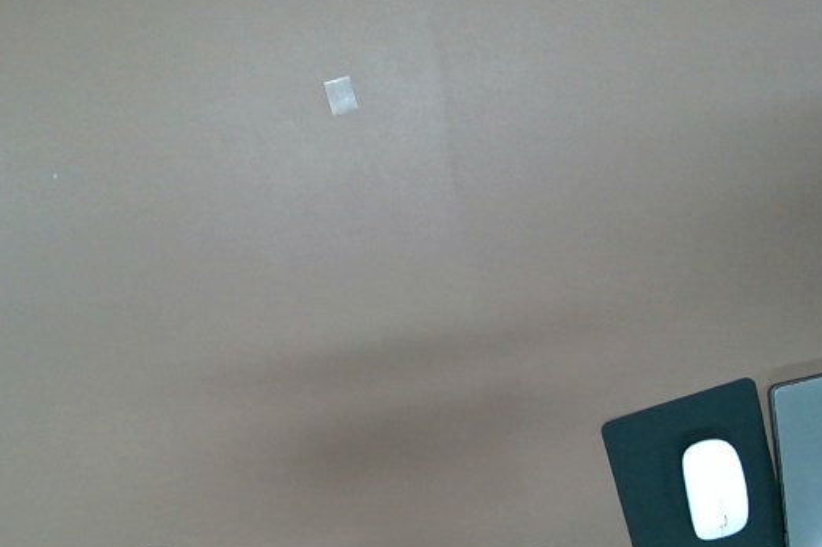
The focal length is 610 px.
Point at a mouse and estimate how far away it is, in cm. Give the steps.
Position in the image: (712, 469)
Endpoints: (687, 493), (745, 483)
Apparent span = sqrt((745 - 687)^2 + (493 - 483)^2) = 59 px
True span ≈ 5.8 cm
Depth = focal length * true span / apparent span = 610 * 5.8 / 59 = 60.0 cm
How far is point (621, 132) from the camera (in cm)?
56.4
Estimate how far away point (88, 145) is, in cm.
56.6
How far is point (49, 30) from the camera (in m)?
0.544
